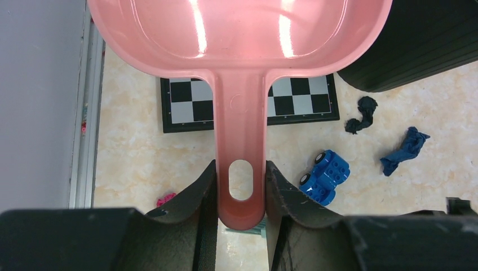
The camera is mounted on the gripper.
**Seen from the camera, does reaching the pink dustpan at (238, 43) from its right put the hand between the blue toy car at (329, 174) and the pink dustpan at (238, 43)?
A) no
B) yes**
B) yes

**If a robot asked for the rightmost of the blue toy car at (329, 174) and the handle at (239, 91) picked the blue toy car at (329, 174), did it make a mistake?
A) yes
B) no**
B) no

